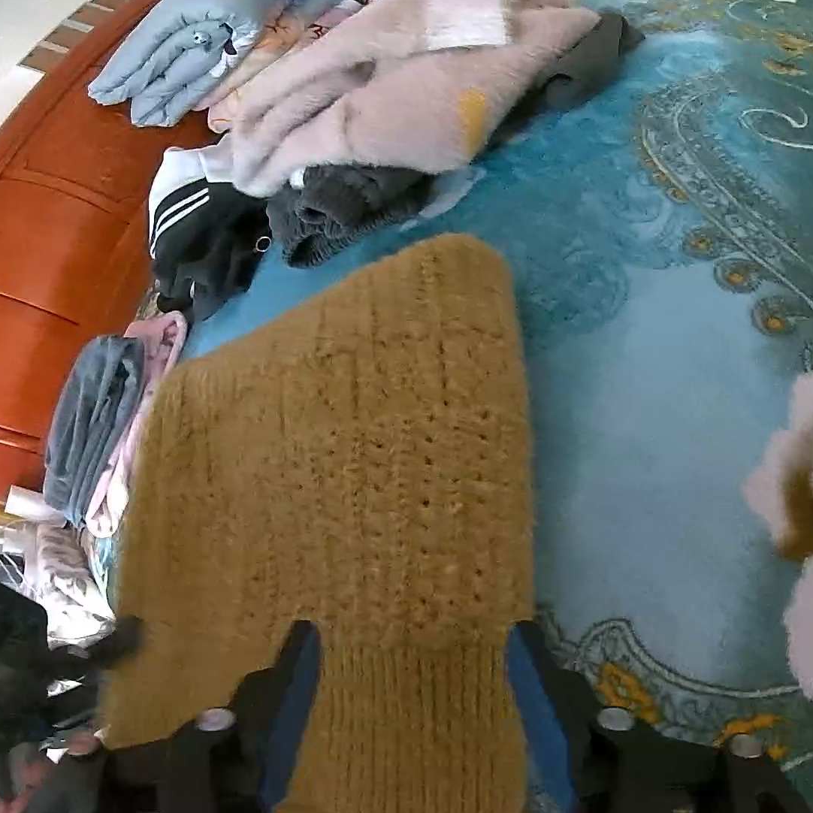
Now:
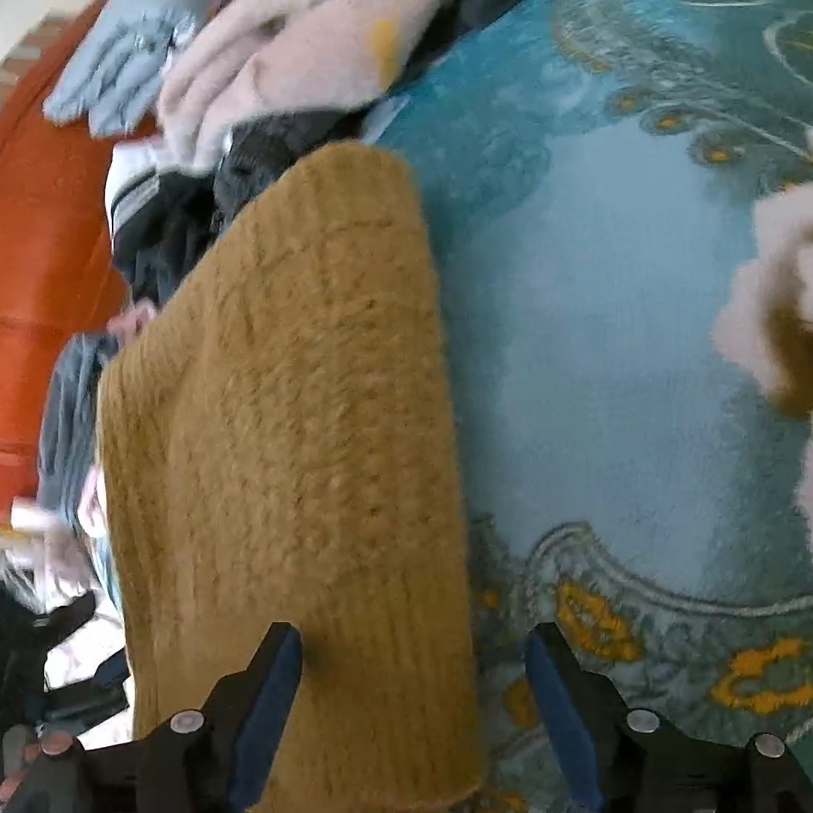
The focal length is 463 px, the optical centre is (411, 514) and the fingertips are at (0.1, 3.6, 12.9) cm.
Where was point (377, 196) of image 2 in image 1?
[492, 304]
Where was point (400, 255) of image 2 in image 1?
[507, 370]
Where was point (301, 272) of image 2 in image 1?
[418, 361]
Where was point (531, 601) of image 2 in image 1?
[579, 674]
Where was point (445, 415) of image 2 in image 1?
[528, 519]
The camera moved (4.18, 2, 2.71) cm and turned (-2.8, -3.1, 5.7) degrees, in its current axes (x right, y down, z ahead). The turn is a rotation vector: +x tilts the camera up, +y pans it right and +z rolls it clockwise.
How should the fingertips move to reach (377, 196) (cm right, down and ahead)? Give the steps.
In image 1: (492, 304)
Lens distortion: too large to triangulate
Depth ~ 14.0 cm
Right of the camera ~ -1.2 cm
Down from the camera ~ -11.6 cm
Offset = (right, down, depth) - fingertips = (-1.2, -11.6, 14.0) - (0.1, 3.6, 12.9) = (-1.3, -15.2, 1.1) cm
Between the fingers? no
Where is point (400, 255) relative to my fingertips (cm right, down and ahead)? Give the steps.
In image 1: (507, 370)
Lens distortion: significant, but it mostly cancels in the depth
Corrected for the turn = (507, 370) rotated by (2.8, 3.1, -5.7) degrees = (519, 332)
Shift in x = 519 - 400 = 119 px
Pixels from centre = 519 - 411 = 108 px
Depth = (focal length * move right - pixels from centre * move ahead) / shift = (463 * 4.18 - 108 * 2.71) / 119 = (1935.34 - 292.68) / 119 = 1642.66 / 119 = 13.8 cm
Right of the camera ~ -0.3 cm
Down from the camera ~ -8.6 cm
Offset = (right, down, depth) - fingertips = (-0.3, -8.6, 13.8) - (0.1, 3.6, 12.9) = (-0.4, -12.2, 0.9) cm
Between the fingers? no
